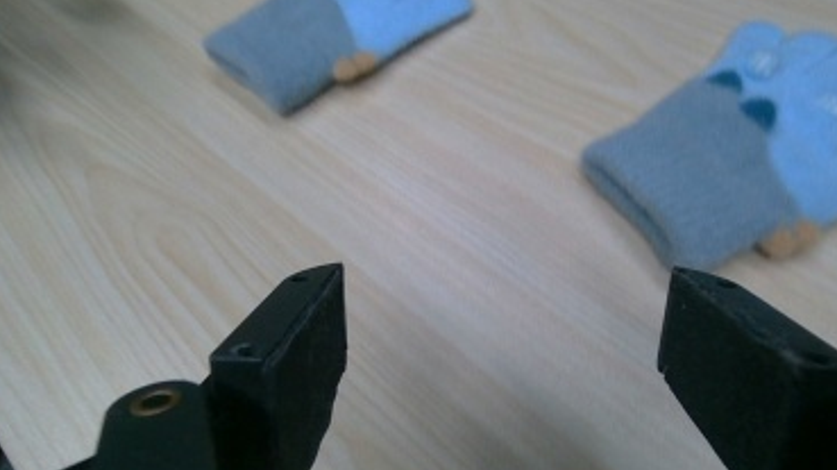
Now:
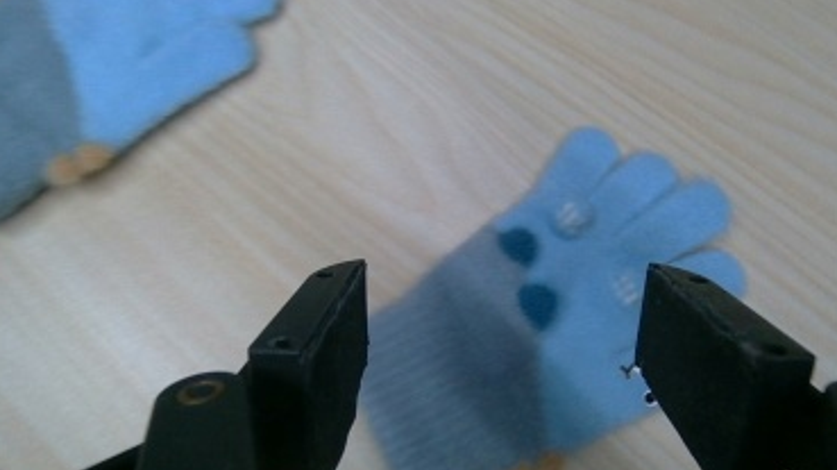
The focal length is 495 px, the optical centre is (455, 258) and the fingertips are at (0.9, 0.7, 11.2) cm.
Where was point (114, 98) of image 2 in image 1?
[376, 26]
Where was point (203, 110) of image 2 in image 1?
[437, 40]
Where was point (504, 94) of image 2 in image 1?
[673, 13]
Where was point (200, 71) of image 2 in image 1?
[435, 10]
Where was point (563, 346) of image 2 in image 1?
[788, 145]
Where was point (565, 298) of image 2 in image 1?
[777, 116]
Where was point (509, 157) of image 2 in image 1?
[689, 49]
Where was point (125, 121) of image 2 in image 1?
[386, 39]
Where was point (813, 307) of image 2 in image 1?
out of view
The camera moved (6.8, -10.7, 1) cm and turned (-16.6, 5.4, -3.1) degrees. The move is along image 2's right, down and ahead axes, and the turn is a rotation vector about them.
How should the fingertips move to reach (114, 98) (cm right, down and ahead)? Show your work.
Same point in image 1: (376, 26)
Lens distortion: small
Corrected for the turn = (376, 26) rotated by (16.6, -5.4, 3.1) degrees = (325, -198)
Parallax in y = -198 - 98 = -296 px
Pixels from centre = -198 - 258 = -456 px
Depth = (focal length * move down - pixels from centre * move ahead) / parallax = (495 * (-10.7) - (-456) * 1) / (-296) = (-5296.5 - (-456)) / (-296) = -4840.5 / (-296) = 16.4 cm
Right of the camera = (x - centre x) * depth / focal length = (114 - 455) * 16.4 / 495 = -11.3 cm
Down from the camera = (y - centre y) * depth / focal length = (98 - 258) * 16.4 / 495 = -5.3 cm
From the fingertips = (right, down, depth) - fingertips = (-11.3, -5.3, 16.4) - (0.9, 0.7, 11.2) = (-12.2, -6.0, 5.2) cm
Between the fingers? no
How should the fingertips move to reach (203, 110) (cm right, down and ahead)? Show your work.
Same point in image 1: (437, 40)
Lens distortion: small
Corrected for the turn = (437, 40) rotated by (16.6, -5.4, 3.1) degrees = (400, -168)
Parallax in y = -168 - 110 = -278 px
Pixels from centre = -168 - 258 = -426 px
Depth = (focal length * move down - pixels from centre * move ahead) / parallax = (495 * (-10.7) - (-426) * 1) / (-278) = (-5296.5 - (-426)) / (-278) = -4870.5 / (-278) = 17.5 cm
Right of the camera = (x - centre x) * depth / focal length = (203 - 455) * 17.5 / 495 = -8.9 cm
Down from the camera = (y - centre y) * depth / focal length = (110 - 258) * 17.5 / 495 = -5.2 cm
From the fingertips = (right, down, depth) - fingertips = (-8.9, -5.2, 17.5) - (0.9, 0.7, 11.2) = (-9.8, -5.9, 6.3) cm
Between the fingers? no
